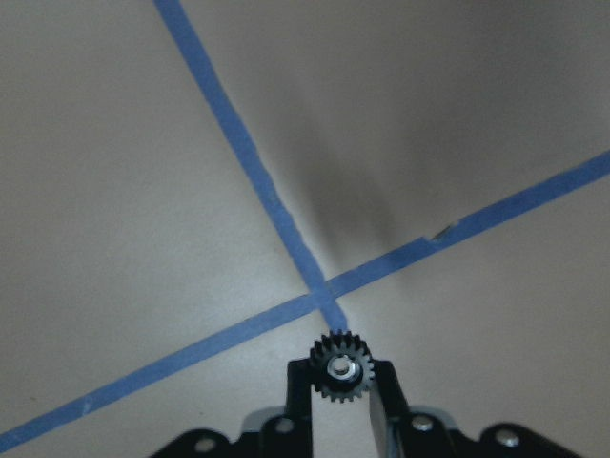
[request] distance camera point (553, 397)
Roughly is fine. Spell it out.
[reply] Twenty-two centimetres.
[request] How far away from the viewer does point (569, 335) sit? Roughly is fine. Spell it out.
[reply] Twenty-one centimetres.
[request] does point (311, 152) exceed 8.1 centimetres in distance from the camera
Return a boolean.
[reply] True
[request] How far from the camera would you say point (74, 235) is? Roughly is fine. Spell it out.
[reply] Twenty-one centimetres.
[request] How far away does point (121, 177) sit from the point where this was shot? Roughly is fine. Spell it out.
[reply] Twenty centimetres.
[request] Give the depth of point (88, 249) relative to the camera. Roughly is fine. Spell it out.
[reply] Twenty-one centimetres.
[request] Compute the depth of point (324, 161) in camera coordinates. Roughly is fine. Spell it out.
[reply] Nineteen centimetres.
